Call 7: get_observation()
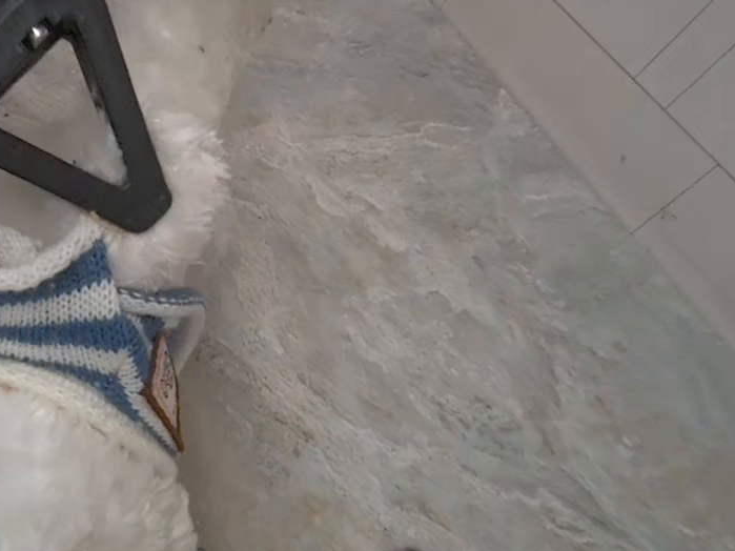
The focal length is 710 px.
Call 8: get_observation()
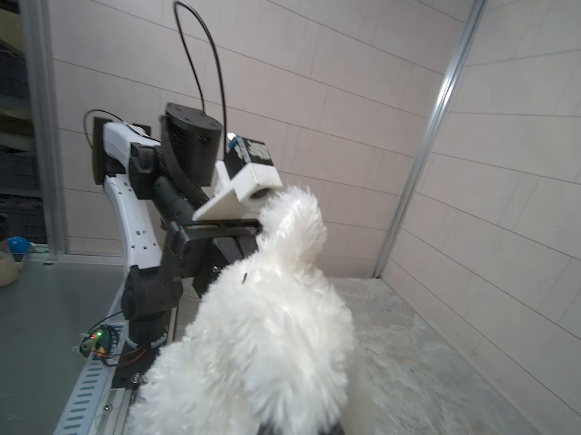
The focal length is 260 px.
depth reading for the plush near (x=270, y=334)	83 millimetres
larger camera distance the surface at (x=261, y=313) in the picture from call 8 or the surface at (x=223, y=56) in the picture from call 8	the surface at (x=223, y=56) in the picture from call 8
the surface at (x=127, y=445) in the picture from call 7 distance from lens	195 millimetres
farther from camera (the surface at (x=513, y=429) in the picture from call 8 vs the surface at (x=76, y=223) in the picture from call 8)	the surface at (x=76, y=223) in the picture from call 8
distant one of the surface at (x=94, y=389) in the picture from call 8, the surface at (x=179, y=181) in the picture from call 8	the surface at (x=94, y=389) in the picture from call 8
